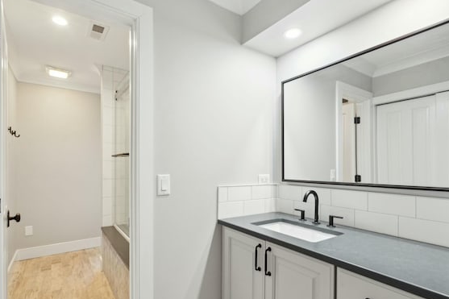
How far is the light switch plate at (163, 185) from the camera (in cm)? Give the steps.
Edge pixels: (163, 174), (163, 195)
Actual size ~ 12.8 cm
Size in the image = 195 - 174 = 21 px
Focal length ~ 260 px
Distance = focal length * actual size / size in the image = 260 * 12.8 / 21 = 158.5 cm
